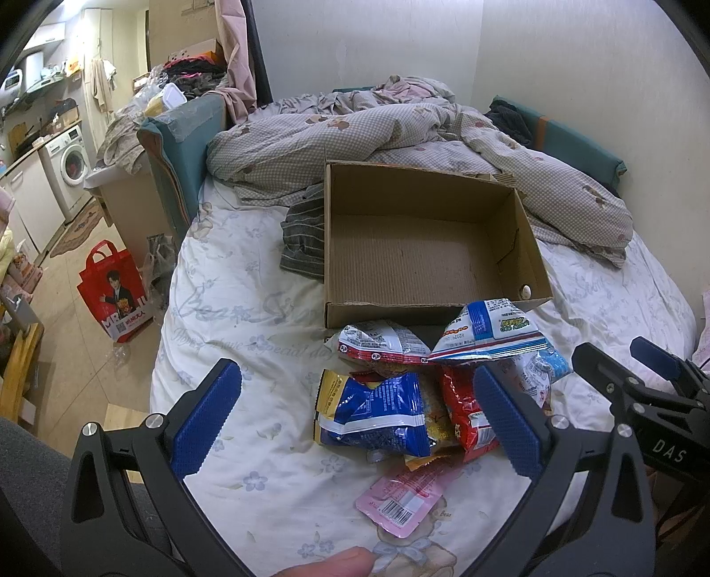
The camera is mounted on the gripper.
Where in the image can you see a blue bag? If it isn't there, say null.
(377, 413)
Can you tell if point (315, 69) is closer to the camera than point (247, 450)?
nope
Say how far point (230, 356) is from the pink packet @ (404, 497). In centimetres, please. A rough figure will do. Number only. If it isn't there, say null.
24
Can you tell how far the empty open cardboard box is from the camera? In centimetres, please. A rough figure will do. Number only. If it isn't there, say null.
40
